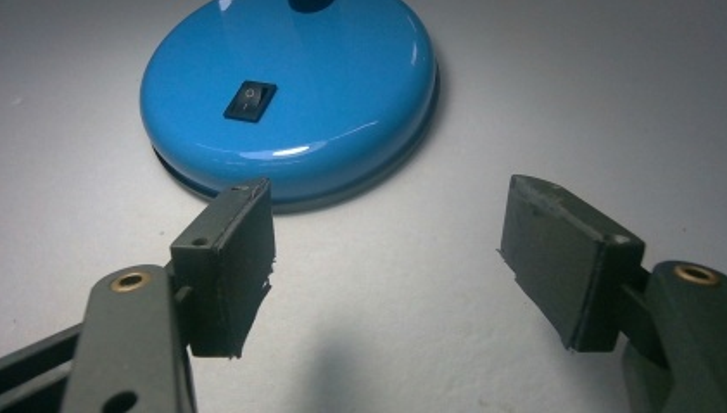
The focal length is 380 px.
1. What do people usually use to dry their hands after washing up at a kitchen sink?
A towel
2. please estimate depth for the point at (323,180)
Use inches. Spell it out.
Six inches
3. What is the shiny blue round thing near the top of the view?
It looks like a lamp base.
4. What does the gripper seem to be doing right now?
The gripper is open and empty, facing a blue round base, perhaps about to reach for something.
5. Where along the depth axis is the point at (541,177), counting from the camera in inches? Spell it out.
Six inches
6. which one closer to camera, the point at (493,85) or the black rocker switch at pixel (251,99)?
The black rocker switch at pixel (251,99)
7. From where this photo was taken, how far away is the point at (166,25) in inches? Spell it out.
Nine inches
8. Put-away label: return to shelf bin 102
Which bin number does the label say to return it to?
Bin 102
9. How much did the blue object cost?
I can't tell from the photo.
